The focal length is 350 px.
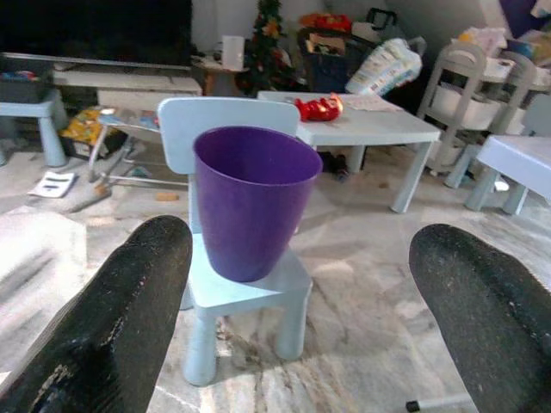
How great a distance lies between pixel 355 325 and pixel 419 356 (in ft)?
0.667

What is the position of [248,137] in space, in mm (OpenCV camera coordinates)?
(-71, -171, 848)

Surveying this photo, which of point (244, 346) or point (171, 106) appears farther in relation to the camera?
point (244, 346)

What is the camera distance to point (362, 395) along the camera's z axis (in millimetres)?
925

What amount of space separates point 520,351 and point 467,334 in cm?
1.5

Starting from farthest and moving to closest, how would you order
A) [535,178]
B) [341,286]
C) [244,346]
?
[341,286] → [244,346] → [535,178]

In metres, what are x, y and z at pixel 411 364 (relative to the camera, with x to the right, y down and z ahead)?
(0.391, 0.458, 1.031)

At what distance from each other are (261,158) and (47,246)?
0.835 metres

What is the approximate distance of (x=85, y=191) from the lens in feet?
4.820

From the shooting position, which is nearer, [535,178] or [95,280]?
[95,280]

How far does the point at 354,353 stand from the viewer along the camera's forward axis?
1.032m

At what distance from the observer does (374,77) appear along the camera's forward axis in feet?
6.139

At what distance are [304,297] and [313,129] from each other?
0.645 meters

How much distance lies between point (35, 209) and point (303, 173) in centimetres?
109.9

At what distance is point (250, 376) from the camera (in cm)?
92.1

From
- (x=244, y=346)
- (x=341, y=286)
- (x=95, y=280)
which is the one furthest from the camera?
(x=341, y=286)

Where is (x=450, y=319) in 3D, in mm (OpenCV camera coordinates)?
(42, 27, 86)

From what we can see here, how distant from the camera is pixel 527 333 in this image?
0.062 m

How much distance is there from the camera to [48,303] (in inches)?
39.63

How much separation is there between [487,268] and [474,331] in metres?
0.015

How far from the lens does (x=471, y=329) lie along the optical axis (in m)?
0.078

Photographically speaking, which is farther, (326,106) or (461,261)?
(326,106)

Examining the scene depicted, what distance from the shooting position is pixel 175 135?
838 mm
